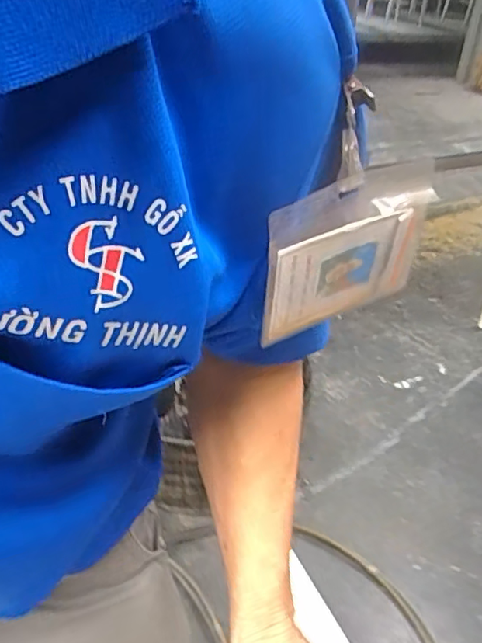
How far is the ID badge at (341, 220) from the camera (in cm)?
27.1
